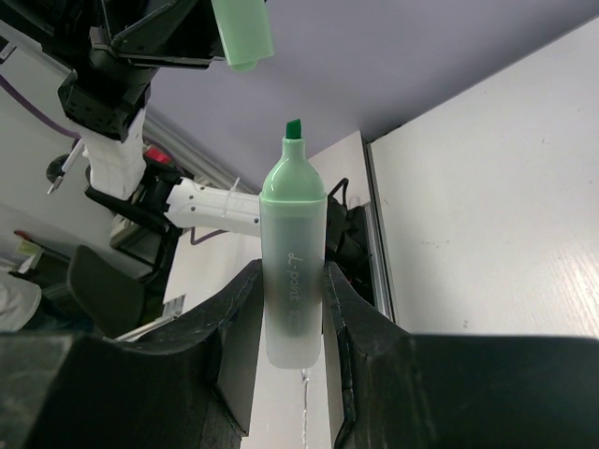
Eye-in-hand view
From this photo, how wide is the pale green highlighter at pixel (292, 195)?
2.3 cm.
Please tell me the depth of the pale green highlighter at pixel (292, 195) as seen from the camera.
12.6 cm.
